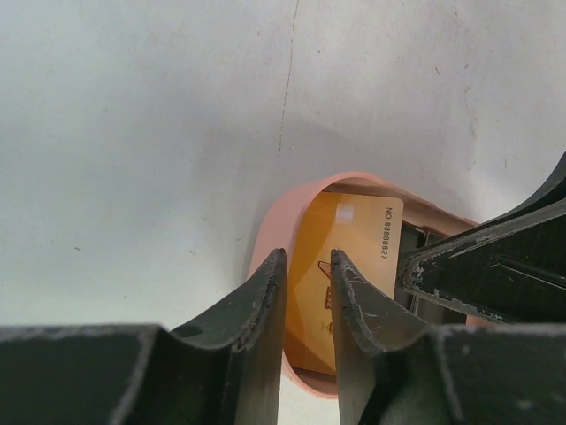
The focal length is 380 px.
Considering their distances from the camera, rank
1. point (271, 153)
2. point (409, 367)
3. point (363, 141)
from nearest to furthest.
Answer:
point (409, 367) < point (271, 153) < point (363, 141)

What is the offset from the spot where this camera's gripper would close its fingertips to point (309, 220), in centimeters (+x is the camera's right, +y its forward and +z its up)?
(0.3, 3.6, 1.5)

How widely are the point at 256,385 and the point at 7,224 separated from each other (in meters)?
0.127

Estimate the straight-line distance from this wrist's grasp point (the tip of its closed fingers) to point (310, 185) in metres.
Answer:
0.040

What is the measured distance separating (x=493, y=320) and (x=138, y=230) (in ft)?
0.489

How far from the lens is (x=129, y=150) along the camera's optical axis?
167 mm

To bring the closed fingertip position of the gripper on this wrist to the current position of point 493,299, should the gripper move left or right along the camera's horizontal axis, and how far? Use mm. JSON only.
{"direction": "right", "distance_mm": 71}

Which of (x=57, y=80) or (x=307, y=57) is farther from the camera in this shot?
(x=307, y=57)

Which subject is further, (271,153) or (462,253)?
(271,153)

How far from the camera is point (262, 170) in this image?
197 millimetres

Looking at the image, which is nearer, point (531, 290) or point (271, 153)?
point (531, 290)

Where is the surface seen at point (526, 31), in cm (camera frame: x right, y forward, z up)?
(22.7, 33.5, 16.9)

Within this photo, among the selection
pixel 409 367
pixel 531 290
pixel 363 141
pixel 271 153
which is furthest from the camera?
pixel 363 141

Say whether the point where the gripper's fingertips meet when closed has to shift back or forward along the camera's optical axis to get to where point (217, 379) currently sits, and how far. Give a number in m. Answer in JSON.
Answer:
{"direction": "back", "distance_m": 0.100}

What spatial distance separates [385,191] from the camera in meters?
0.180

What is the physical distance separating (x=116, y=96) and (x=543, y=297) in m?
0.190

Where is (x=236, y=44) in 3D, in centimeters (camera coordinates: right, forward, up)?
(-2.3, 19.3, 8.4)

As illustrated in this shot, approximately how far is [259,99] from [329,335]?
12.2cm

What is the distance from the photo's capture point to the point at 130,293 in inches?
6.47

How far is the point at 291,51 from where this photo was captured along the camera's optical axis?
20.8 cm

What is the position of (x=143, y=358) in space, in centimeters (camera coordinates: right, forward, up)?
(-1.2, 3.3, -1.2)

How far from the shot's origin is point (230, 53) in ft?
0.627

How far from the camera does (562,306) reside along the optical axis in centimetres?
13.5

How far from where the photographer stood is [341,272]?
0.117 metres

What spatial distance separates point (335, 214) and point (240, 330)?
116 mm

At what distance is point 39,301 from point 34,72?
0.087m

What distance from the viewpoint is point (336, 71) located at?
223 mm
